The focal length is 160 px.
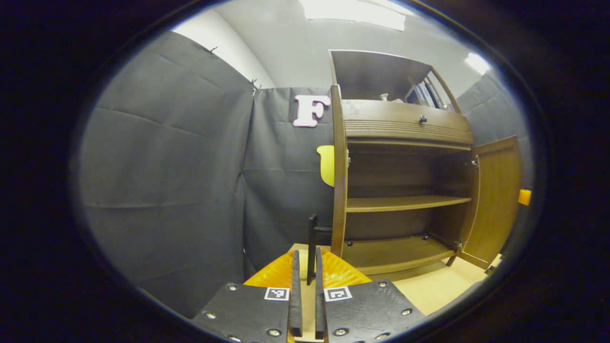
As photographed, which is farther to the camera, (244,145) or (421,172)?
(244,145)

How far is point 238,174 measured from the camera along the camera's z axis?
103.1cm

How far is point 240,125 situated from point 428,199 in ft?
4.21

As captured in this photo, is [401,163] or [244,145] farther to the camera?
[244,145]

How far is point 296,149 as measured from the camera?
109.5 centimetres

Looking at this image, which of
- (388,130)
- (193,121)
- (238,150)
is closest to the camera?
(388,130)

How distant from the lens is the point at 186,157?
2.052ft

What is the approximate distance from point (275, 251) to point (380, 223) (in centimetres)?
76.4

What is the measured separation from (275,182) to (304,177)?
0.21 metres

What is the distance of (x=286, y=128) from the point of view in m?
1.12

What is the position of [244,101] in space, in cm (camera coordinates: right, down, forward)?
(-50.7, -68.4, 108.1)

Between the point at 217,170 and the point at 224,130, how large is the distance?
1.019 feet

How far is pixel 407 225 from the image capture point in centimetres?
71.1

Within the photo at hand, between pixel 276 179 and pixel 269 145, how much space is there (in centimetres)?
29.8

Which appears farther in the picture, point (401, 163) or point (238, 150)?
point (238, 150)

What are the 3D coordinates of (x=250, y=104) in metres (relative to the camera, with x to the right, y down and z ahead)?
(-0.479, -0.691, 1.165)

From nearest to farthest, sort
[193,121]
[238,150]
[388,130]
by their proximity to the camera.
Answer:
[388,130] → [193,121] → [238,150]

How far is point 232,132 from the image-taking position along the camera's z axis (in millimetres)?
961

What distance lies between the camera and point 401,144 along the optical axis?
43.7 cm

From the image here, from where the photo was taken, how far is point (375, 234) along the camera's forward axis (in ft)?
2.52

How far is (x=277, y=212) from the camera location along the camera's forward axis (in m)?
1.06

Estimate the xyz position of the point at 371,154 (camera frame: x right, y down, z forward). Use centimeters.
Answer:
(36.7, -11.5, 78.3)

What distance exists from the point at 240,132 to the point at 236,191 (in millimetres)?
494
